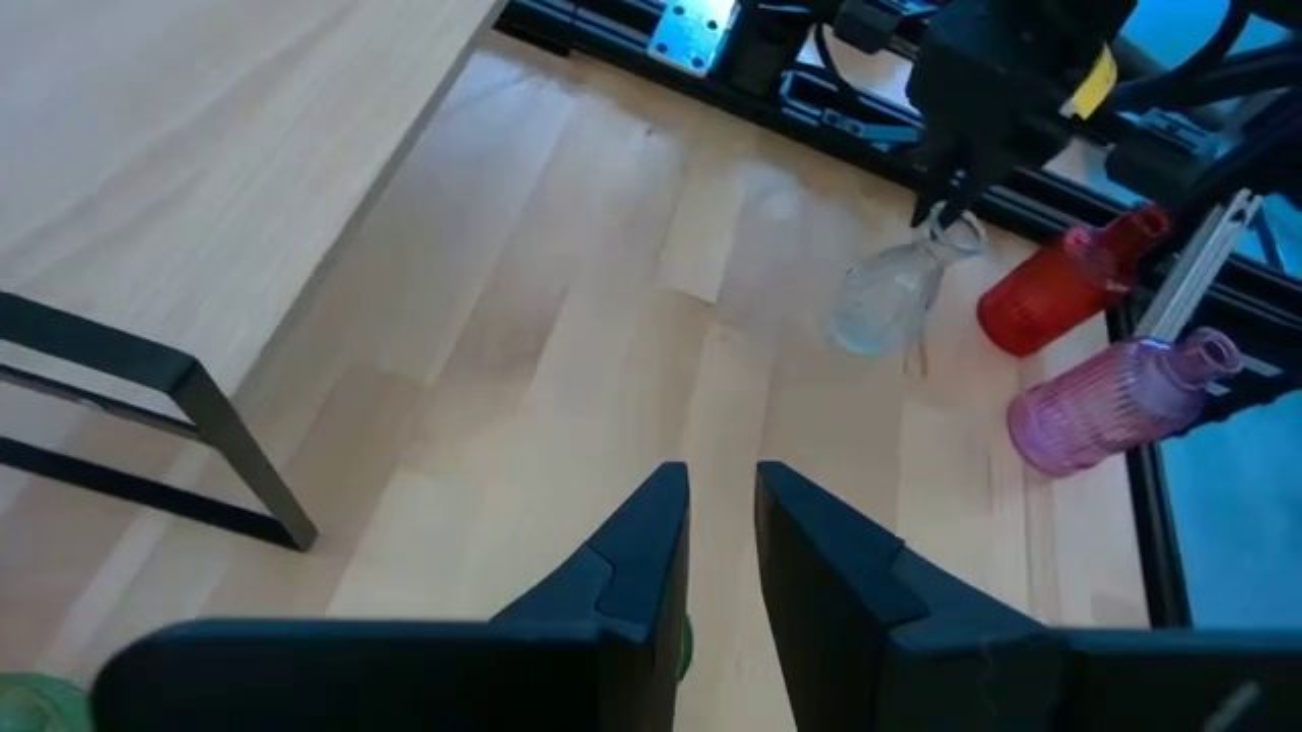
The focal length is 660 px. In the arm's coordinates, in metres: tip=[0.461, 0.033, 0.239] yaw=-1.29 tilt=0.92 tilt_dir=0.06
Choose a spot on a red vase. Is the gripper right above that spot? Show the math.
Red vase: pixel (1048, 295)
Where the gripper would land: (538, 667)
Gap right in the image ≈ 0.322 m
Gap up in the image ≈ 0.238 m
Image right, in the arm's axes = (cos(yaw), sin(yaw)) = (cos(-1.29), sin(-1.29)) = (0.277, -0.961)
Image up, in the arm's axes = (-sin(yaw), cos(yaw)) = (0.961, 0.277)
Move = gap right × image right + gap up × image up = 0.322 × (0.277, -0.961) + 0.238 × (0.961, 0.277) = (0.318, -0.244) m
New position = tip + move = (0.461, 0.033) + (0.318, -0.244) = (0.779, -0.211) m
Distance to move = √(0.318² + (-0.244)²) = 0.401 m
Lined up (within 0.02 m)? 0.401 ≥ 0.02, so no
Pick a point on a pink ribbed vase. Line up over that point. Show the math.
Pink ribbed vase: pixel (1109, 397)
Where the gripper would land: (538, 667)
Gap right in the image ≈ 0.324 m
Gap up in the image ≈ 0.152 m
Image right, in the arm's axes = (cos(yaw), sin(yaw)) = (cos(-1.29), sin(-1.29)) = (0.277, -0.961)
Image up, in the arm's axes = (-sin(yaw), cos(yaw)) = (0.961, 0.277)
Move = gap right × image right + gap up × image up = 0.324 × (0.277, -0.961) + 0.152 × (0.961, 0.277) = (0.236, -0.269) m
New position = tip + move = (0.461, 0.033) + (0.236, -0.269) = (0.697, -0.236) m
Distance to move = √(0.236² + (-0.269)²) = 0.358 m
Lined up before the move (within 0.02 m)? 0.358 ≥ 0.02, so no
